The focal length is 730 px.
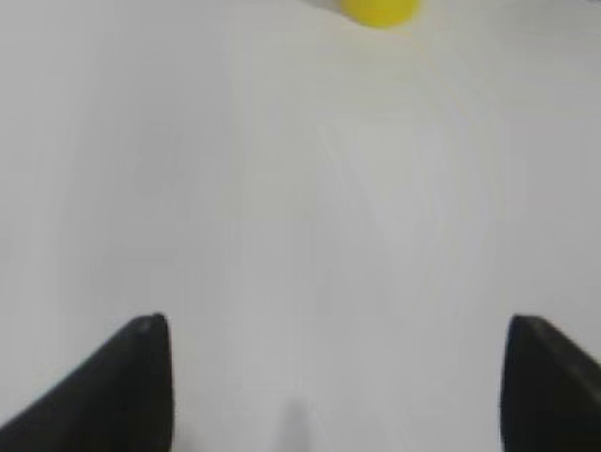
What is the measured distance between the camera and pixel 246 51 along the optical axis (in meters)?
0.412

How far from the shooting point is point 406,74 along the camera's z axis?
390 mm

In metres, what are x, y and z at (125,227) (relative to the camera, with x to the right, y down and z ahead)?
(-0.083, 0.000, 0.349)

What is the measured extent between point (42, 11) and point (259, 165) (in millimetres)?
191

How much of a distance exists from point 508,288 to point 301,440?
10.8 centimetres

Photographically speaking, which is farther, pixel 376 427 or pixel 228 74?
pixel 228 74

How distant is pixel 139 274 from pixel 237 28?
168mm

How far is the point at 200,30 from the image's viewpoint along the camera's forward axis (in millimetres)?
426

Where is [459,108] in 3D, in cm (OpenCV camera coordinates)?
(8.3, -6.1, 37.3)

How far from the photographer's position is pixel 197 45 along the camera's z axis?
0.418m

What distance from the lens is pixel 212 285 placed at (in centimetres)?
32.6

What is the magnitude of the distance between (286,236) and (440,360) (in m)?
0.089

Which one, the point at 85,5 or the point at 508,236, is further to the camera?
the point at 85,5

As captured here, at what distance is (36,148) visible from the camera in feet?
1.254

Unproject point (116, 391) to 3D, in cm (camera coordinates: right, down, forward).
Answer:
(-2.4, 2.1, 9.7)

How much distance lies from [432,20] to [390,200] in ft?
0.436

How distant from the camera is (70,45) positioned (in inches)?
16.78

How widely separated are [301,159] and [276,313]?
0.086 meters

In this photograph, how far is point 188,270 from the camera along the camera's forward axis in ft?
1.088

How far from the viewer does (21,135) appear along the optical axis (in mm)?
389
